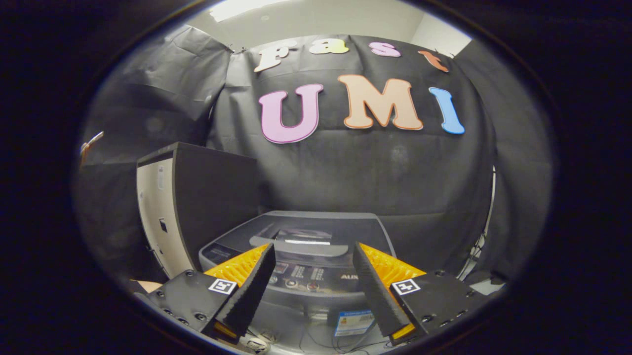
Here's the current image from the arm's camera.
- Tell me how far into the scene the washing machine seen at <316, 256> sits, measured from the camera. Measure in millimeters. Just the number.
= 251
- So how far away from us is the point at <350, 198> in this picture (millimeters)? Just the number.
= 593
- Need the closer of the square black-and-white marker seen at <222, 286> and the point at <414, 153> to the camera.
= square black-and-white marker seen at <222, 286>
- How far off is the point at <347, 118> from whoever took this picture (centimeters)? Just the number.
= 54.0
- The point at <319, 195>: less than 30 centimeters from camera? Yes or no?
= No
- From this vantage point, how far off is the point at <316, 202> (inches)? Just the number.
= 24.2
